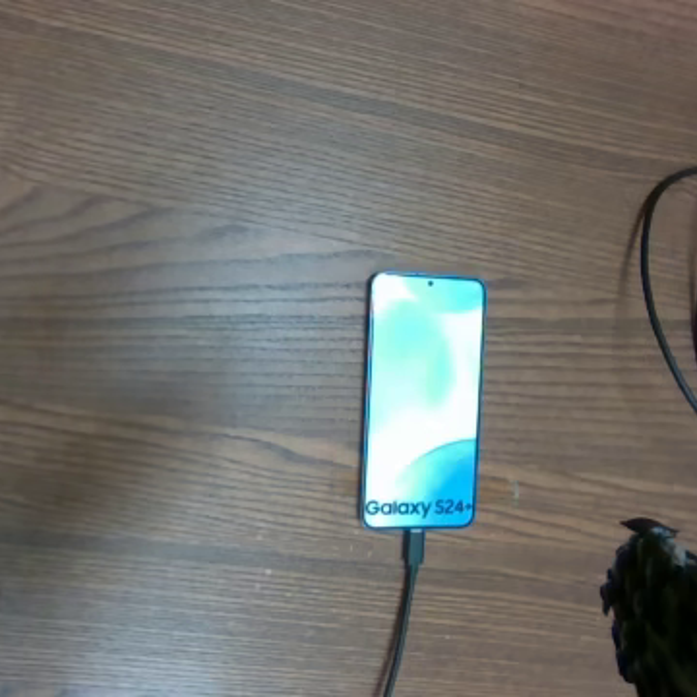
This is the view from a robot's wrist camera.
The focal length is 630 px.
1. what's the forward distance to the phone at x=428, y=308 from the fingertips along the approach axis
11.3 in forward.
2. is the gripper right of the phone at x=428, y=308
no
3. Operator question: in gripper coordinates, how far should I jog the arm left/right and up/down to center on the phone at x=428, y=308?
3.8 in right, then 3.0 in down.
